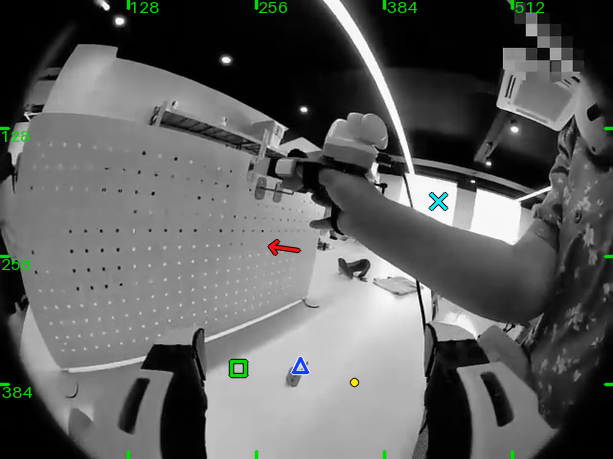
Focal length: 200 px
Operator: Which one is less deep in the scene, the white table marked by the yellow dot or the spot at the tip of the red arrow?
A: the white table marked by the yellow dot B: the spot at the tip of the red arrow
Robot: A: the white table marked by the yellow dot
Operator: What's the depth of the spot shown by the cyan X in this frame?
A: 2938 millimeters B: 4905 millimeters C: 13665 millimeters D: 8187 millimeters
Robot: B: 4905 millimeters
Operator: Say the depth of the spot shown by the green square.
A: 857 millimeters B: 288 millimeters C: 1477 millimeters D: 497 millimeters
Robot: B: 288 millimeters
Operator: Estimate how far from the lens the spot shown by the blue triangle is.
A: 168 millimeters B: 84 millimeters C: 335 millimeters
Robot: C: 335 millimeters
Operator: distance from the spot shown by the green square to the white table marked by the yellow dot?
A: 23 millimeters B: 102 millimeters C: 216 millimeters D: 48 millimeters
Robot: C: 216 millimeters
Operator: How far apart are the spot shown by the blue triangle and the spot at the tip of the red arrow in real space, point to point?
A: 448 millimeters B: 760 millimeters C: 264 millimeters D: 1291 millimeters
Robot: C: 264 millimeters
